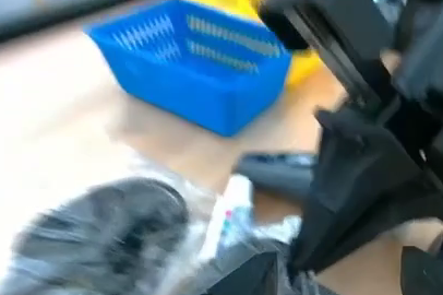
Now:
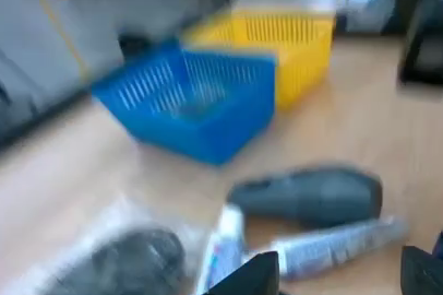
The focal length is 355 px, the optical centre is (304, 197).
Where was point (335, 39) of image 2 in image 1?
hidden
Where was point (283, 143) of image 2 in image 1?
[287, 124]
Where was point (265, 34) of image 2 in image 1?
hidden
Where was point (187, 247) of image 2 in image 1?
[191, 206]
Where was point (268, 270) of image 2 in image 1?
on the gripper
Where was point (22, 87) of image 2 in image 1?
out of view
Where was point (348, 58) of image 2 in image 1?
hidden
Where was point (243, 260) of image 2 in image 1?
[256, 231]
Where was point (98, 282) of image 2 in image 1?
[96, 230]
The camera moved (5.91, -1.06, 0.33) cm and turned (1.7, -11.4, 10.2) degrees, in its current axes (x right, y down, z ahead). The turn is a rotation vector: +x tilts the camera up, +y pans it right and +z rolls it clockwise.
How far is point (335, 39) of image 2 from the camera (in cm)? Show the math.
In image 1: hidden, so can't triangulate
Depth ≈ 48.6 cm
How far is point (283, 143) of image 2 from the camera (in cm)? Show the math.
In image 1: (287, 124)
Lens distortion: small
With the camera's turn undone = (287, 124) rotated by (-1.7, 11.4, -10.2) degrees = (346, 132)
Disparity in x = 346 - 283 = 63 px
Pixels from centre = 346 - 304 = 42 px
Depth = (focal length * move right - pixels from centre * move ahead) / disparity = (355 * 5.91 - 42 * 0.33) / 63 = (2098.05 - 13.86) / 63 = 2084.19 / 63 = 33.1 cm
